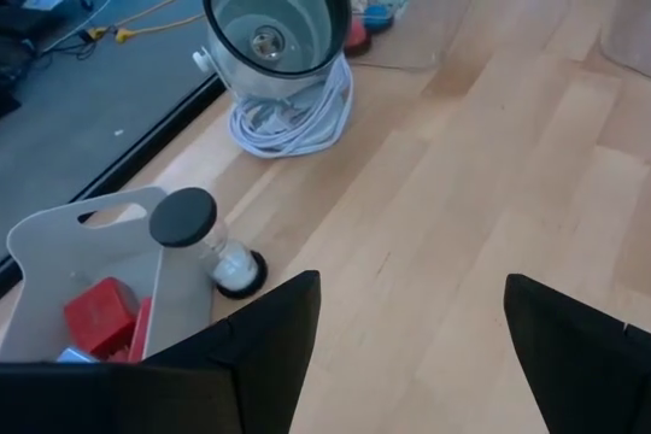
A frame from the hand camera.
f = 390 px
What advance is still needed to bring the fingertips level with the red block at (99, 312)?
(A) 72.1cm (B) 147.0cm (C) 35.3cm (D) 17.3cm
D
Horizontally speaking, is the red block at (99, 312) right of the tool tip?
(A) No (B) Yes
A
